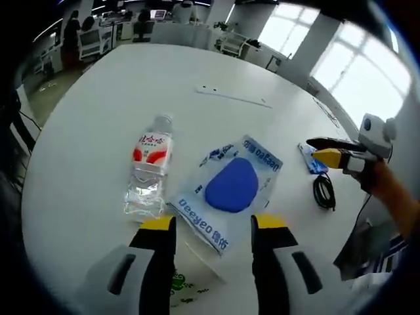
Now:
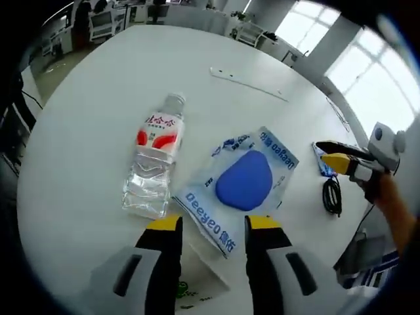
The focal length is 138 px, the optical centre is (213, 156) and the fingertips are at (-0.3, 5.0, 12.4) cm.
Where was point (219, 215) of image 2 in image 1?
[210, 217]
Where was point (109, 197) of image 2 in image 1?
[111, 207]
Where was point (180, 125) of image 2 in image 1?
[169, 142]
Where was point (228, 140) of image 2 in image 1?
[214, 151]
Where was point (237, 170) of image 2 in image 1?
[224, 177]
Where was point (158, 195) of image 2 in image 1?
[154, 202]
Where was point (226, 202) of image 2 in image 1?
[215, 205]
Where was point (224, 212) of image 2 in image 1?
[214, 214]
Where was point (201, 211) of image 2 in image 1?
[193, 214]
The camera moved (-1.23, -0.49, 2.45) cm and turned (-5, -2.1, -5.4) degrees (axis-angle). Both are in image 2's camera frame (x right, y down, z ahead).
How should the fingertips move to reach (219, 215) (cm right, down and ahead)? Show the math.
Match in image 1: (210, 217)
Lens distortion: small
Corrected for the turn = (210, 217) rotated by (5, 2.1, 5.4) degrees = (210, 203)
Shift in y = 203 - 215 = -12 px
Pixels from centre = 203 - 156 = 47 px
Depth = (focal length * move down - pixels from centre * move ahead) / shift = (138 * (-0.49) - 47 * 2.45) / (-12) = (-67.62 - 115.15) / (-12) = -182.77 / (-12) = 15.2 cm
Right of the camera ≈ 0.7 cm
Down from the camera ≈ 7.0 cm
From the fingertips = (right, down, depth) - fingertips = (0.7, 7.0, 15.2) - (-0.3, 5.0, 12.4) = (1.0, 2.0, 2.8) cm
Between the fingers? no
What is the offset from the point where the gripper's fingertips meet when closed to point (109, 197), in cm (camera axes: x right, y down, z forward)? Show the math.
Match in image 1: (111, 207)
Lens distortion: too large to triangulate
Depth ≈ 13.0 cm
Right of the camera ≈ -12.9 cm
Down from the camera ≈ 5.2 cm
From the fingertips = (right, down, depth) - fingertips = (-12.9, 5.2, 13.0) - (-0.3, 5.0, 12.4) = (-12.6, 0.2, 0.6) cm
Between the fingers? no
